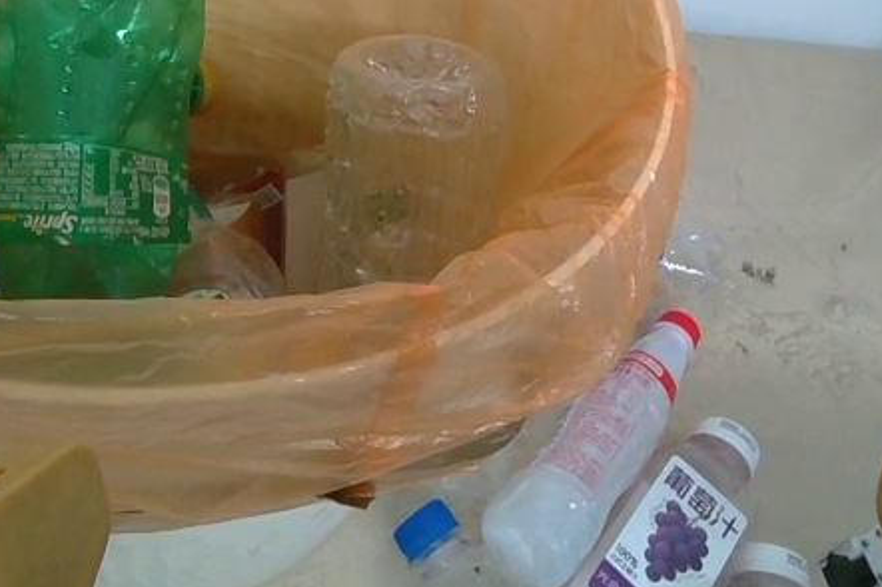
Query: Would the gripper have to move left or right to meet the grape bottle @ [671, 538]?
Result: Right.
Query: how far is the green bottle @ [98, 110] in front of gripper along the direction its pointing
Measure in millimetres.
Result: 150 millimetres.
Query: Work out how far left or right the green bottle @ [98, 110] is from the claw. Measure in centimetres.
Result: Left: 11.7 centimetres.
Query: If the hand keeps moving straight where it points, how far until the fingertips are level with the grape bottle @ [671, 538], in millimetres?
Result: 215 millimetres.
